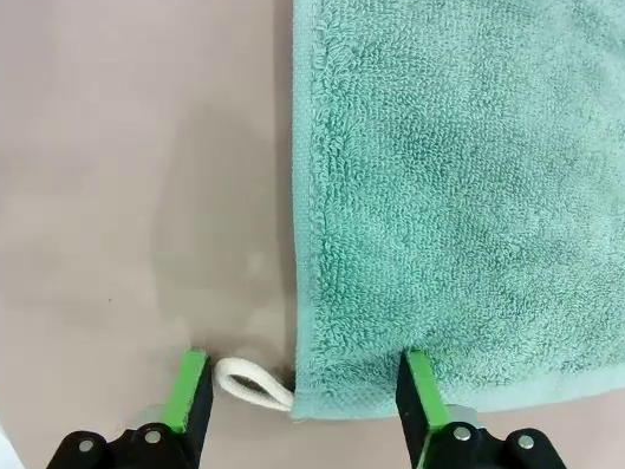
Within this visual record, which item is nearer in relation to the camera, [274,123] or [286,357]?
[274,123]

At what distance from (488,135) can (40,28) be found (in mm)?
144

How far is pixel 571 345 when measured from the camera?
156 millimetres

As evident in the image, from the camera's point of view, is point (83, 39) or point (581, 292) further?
point (581, 292)

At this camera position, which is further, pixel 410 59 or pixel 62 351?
pixel 62 351

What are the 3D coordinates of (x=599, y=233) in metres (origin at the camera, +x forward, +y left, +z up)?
(0.138, -0.110, 0.002)

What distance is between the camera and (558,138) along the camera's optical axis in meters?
0.125

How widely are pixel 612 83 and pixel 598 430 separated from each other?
180 mm

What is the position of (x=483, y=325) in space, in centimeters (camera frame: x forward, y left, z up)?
(14.8, -6.4, -3.3)

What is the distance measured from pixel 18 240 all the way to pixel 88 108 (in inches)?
2.17

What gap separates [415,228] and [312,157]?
0.130 ft

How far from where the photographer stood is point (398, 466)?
173mm

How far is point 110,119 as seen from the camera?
4.54 inches

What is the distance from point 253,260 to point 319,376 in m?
0.050

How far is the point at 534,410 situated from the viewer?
16.8 cm

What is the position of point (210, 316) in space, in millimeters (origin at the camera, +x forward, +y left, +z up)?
(140, 34, -27)

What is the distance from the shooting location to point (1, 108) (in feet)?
0.359

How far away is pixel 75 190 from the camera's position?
12.2 centimetres

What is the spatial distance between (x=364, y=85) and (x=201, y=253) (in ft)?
0.234

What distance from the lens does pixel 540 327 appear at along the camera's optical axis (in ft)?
0.495

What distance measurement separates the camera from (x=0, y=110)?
110mm
